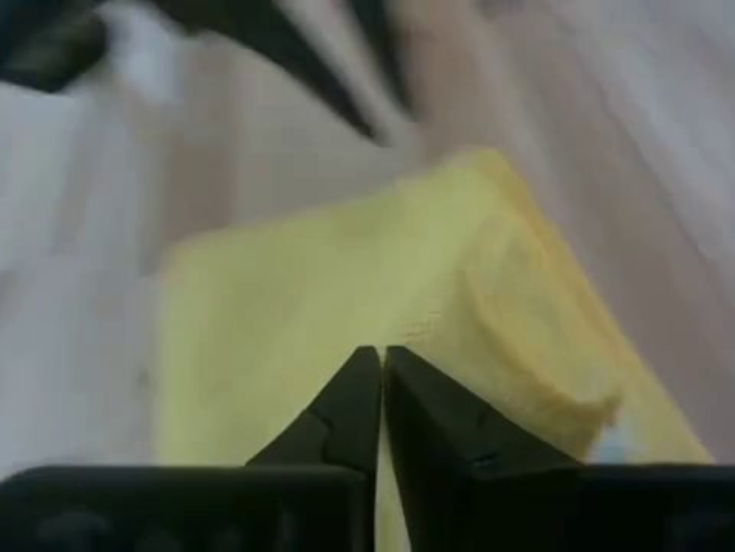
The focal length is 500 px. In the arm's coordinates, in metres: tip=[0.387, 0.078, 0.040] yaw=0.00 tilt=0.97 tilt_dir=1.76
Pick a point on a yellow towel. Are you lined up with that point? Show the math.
Yellow towel: pixel (431, 267)
Where the gripper would land if lowered vertically: (412, 433)
Offset right in the image ≈ 0.012 m
Offset up in the image ≈ 0.057 m
Image right, in the arm's axes = (cos(yaw), sin(yaw)) = (cos(0.00), sin(0.00)) = (1.000, 0.000)
Image up, in the arm's axes = (-sin(yaw), cos(yaw)) = (0.000, 1.000)
Move = offset right × image right + offset up × image up = 0.012 × (1.000, 0.000) + 0.057 × (0.000, 1.000) = (0.012, 0.057) m
Goal = tip + move = (0.387, 0.078) + (0.012, 0.057) = (0.399, 0.135) m
Distance to move = √(0.012² + 0.057²) = 0.058 m
Lined up (within 0.02 m)? 0.058 ≥ 0.02, so no
